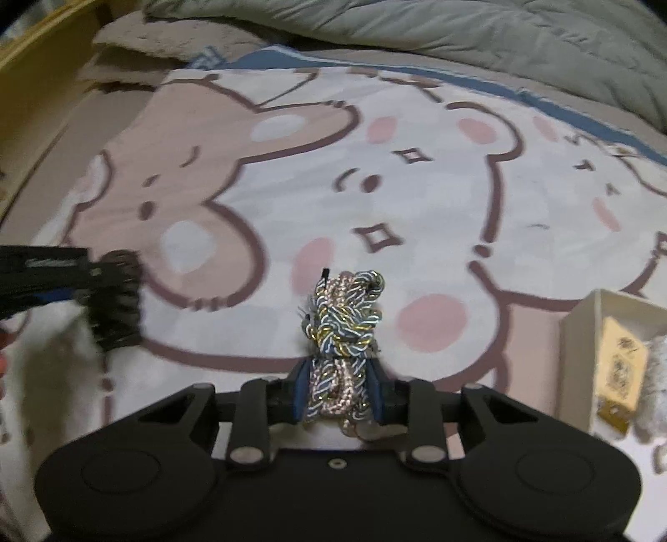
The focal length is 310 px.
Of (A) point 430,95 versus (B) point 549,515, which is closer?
(B) point 549,515

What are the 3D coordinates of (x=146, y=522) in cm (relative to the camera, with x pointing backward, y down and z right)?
(-3.1, 3.7, -3.1)

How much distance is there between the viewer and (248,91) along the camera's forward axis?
13.92 inches

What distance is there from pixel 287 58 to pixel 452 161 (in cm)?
32.0

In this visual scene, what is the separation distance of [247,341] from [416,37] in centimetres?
54.9

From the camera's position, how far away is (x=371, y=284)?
15.0cm

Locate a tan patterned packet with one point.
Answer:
(621, 371)

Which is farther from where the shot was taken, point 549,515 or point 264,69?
point 264,69

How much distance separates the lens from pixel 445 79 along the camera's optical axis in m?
0.340

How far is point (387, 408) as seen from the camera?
0.308ft

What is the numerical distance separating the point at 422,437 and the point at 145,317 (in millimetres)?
244

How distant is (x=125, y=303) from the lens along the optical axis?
20.7cm

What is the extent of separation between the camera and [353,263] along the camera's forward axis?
0.225 m

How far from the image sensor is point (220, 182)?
0.285 m

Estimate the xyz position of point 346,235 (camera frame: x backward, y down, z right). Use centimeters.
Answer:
(-23.7, -4.1, 0.4)

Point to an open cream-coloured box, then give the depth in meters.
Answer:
[584, 321], 0.158 meters

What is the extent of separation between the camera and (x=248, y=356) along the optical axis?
0.201 m

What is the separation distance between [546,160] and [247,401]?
356mm
